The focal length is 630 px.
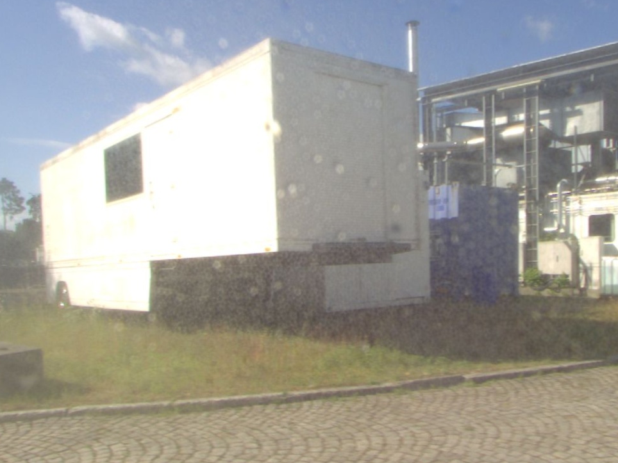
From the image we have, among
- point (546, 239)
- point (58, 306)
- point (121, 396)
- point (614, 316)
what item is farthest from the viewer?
point (546, 239)

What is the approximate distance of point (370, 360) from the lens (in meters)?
7.43

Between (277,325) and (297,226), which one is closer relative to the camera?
(297,226)

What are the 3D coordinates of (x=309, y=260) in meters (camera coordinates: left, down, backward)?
(-0.02, 0.37, -8.01)

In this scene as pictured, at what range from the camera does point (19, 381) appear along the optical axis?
21.6ft

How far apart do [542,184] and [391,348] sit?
48.3ft

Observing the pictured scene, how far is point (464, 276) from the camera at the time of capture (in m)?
14.6

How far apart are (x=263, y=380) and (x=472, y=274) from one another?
9132 millimetres

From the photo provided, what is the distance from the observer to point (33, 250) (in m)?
34.8

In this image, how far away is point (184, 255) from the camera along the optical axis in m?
9.63

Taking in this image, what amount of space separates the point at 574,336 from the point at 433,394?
3532 millimetres

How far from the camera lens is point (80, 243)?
13.7 meters

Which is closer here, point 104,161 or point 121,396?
point 121,396

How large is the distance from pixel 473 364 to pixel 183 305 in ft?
19.2

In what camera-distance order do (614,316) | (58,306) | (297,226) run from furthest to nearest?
(58,306) → (614,316) → (297,226)

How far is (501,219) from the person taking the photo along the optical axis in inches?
615

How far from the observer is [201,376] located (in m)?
6.96

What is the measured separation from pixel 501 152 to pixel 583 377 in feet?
51.9

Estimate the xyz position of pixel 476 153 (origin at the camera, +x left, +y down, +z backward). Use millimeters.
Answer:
(-6115, -2719, -22910)

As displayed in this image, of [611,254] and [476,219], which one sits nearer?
[476,219]

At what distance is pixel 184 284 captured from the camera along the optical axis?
12066 millimetres

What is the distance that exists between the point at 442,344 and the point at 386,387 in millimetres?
1939

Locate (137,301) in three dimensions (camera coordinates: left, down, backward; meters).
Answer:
(3.00, 1.19, -11.16)
